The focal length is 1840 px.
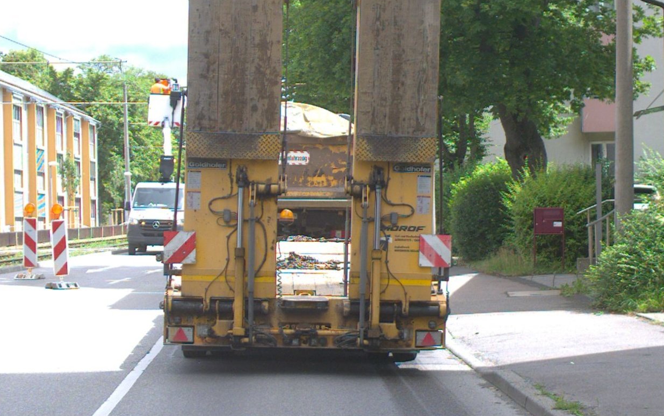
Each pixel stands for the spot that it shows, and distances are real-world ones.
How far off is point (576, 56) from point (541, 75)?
829 mm

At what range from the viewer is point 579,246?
35.0 meters

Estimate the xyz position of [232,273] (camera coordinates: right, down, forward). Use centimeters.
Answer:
(-86, 56, 1590)

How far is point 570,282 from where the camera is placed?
30.9 m

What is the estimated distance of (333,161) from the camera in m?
27.0

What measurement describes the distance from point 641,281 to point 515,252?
14.5 metres

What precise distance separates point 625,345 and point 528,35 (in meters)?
23.1

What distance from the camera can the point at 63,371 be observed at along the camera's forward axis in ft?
55.8

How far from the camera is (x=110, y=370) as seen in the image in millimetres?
16976

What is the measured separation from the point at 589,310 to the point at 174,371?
26.9 ft

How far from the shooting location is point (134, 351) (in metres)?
19.0

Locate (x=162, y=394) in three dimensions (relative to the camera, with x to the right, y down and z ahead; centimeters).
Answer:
(-138, 150, 1494)

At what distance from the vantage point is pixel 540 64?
3944cm

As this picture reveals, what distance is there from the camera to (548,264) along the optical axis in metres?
34.8

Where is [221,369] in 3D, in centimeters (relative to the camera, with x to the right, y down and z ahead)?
(-103, 149, 1711)

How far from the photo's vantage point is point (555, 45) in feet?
131
